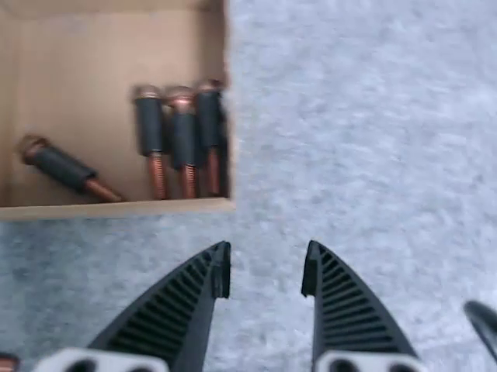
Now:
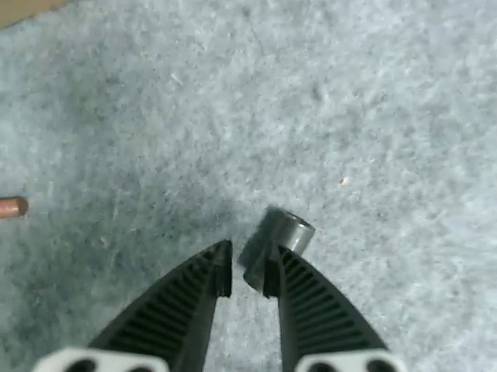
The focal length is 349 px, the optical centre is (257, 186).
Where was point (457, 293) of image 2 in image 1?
out of view
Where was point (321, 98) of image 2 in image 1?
[267, 339]
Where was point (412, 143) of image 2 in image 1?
out of view
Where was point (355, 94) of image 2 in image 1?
[290, 343]
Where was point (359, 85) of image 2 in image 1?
[294, 338]
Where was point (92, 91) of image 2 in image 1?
[102, 287]
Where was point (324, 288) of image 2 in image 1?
on the gripper
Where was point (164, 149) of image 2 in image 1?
hidden
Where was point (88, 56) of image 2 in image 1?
[106, 259]
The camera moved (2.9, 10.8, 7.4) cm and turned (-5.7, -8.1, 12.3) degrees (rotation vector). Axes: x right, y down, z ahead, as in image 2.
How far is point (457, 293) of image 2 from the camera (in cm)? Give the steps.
In image 1: out of view, so can't triangulate
Depth by eye: about 14.4 cm
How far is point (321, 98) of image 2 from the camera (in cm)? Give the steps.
In image 1: (267, 339)
Lens distortion: small
Without the rotation = (267, 339) rotated by (5.7, 8.1, -12.3) degrees = (344, 291)
Disparity in y = 291 - 98 = 193 px
Pixels from centre = 291 - 186 = 105 px
Depth = (focal length * move down - pixels from centre * move ahead) / disparity = (349 * 10.8 - 105 * 7.4) / 193 = (3769.2 - 777) / 193 = 2992.2 / 193 = 15.5 cm
